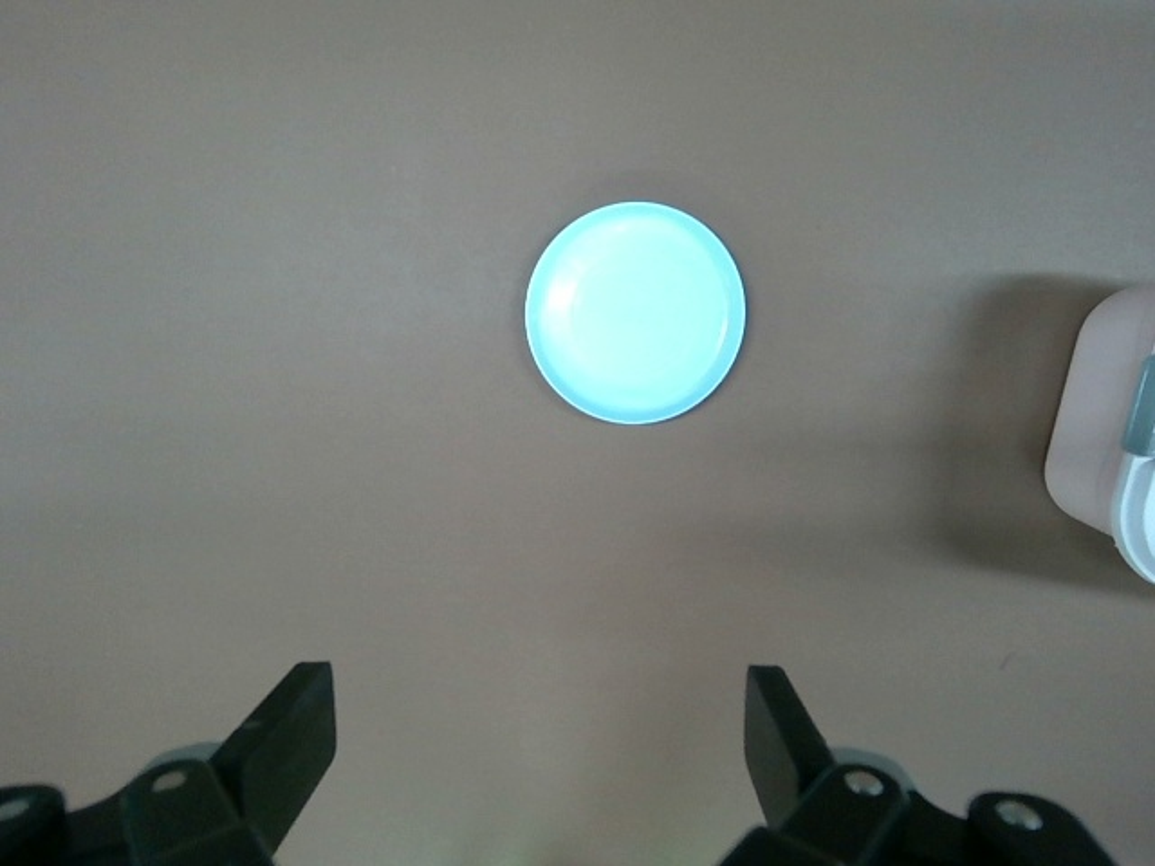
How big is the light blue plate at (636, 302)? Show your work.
Real size ≈ 18.6 cm
Edge pixels: (635, 202), (635, 423)
Apparent size = 423 − 202 = 221 px
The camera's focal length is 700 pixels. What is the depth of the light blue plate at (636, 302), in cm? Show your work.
Depth = focal length × real size / apparent size = 700 × 18.6 / 221 = 58.9 cm
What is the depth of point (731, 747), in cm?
66.0
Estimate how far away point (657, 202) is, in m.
0.597
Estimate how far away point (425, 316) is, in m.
0.627
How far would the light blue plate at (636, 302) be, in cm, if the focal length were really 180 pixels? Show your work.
Depth = focal length × real size / apparent size = 180 × 18.6 / 221 = 15.1 cm
